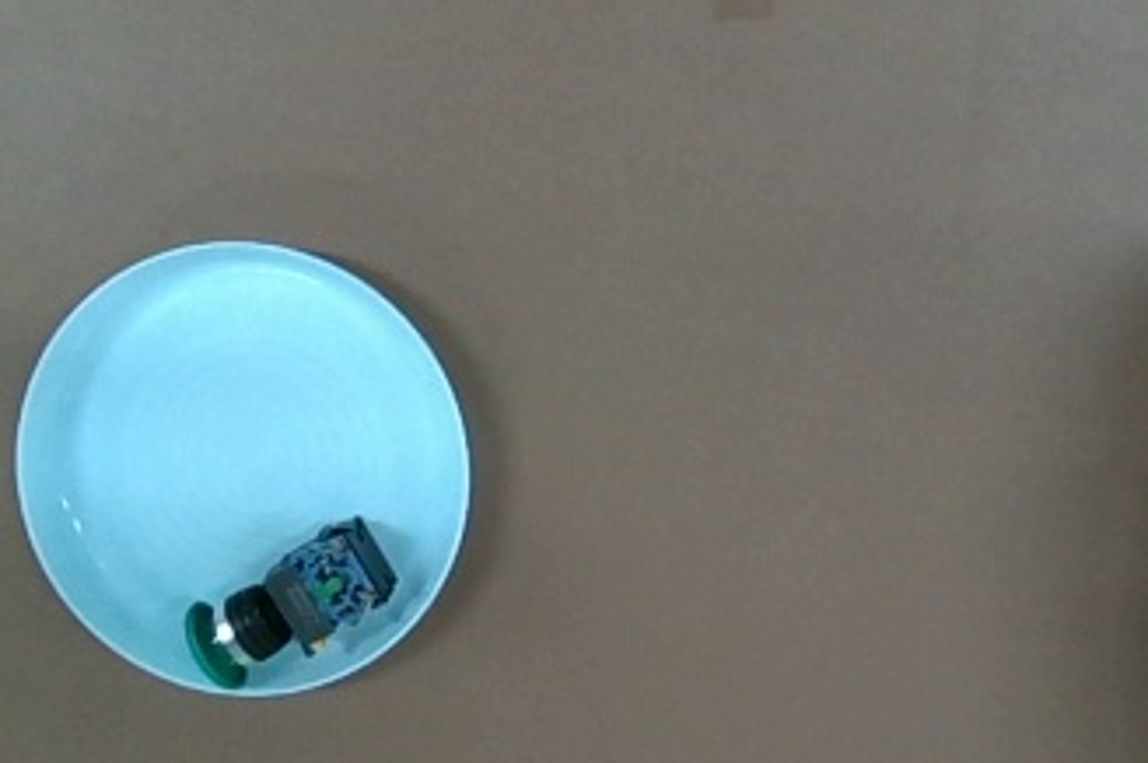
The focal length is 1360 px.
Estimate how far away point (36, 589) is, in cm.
57.4
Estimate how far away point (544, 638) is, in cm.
56.0
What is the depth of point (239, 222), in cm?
55.3
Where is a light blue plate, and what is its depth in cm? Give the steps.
Location: (232, 400)
Opposite edges: (19, 469), (467, 469)
Apparent size = 467 - 19 = 448 px
True size ~ 18.5 cm
Distance from the camera = focal length * true size / apparent size = 1360 * 18.5 / 448 = 56.2 cm
